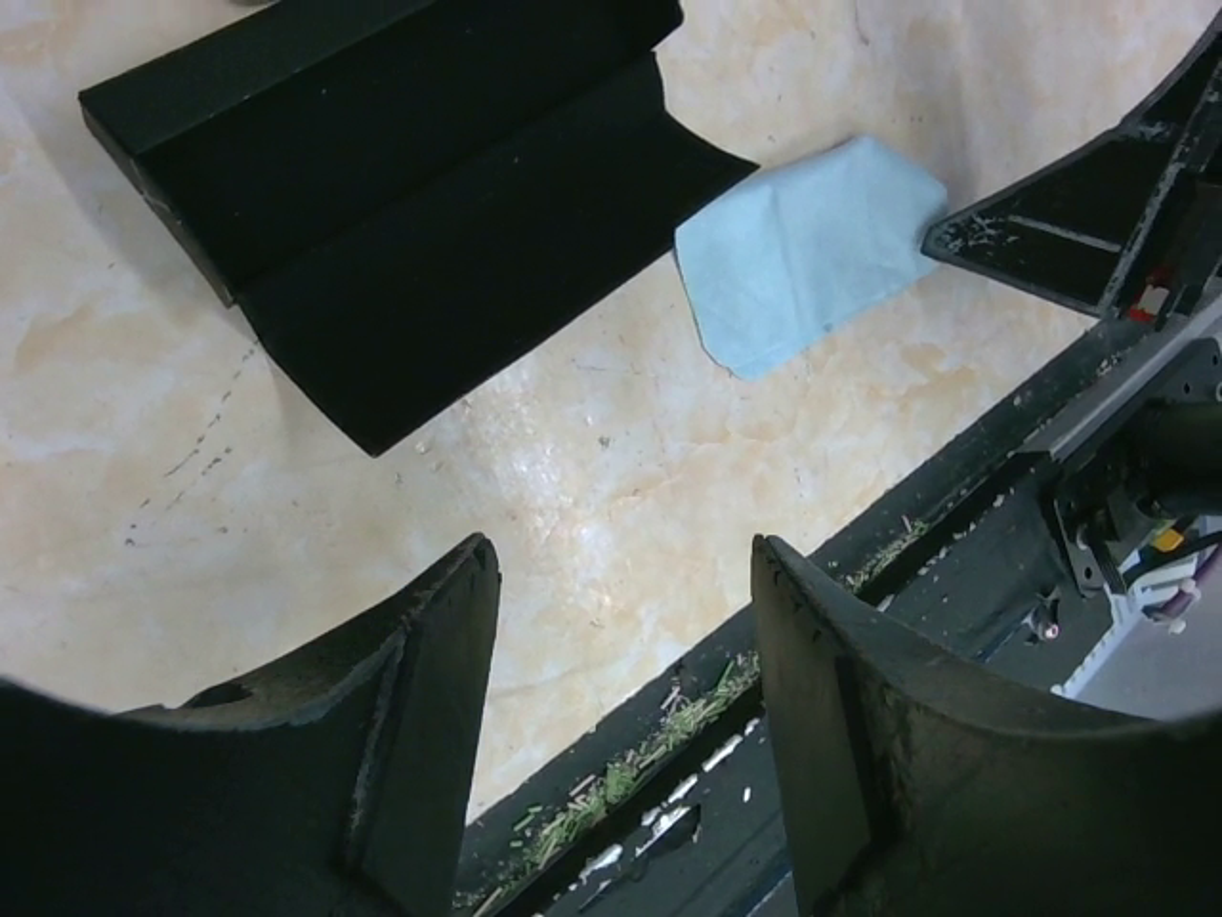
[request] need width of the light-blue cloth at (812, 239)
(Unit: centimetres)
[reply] 7.1 cm.
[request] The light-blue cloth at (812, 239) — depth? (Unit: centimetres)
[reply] 30.0 cm.
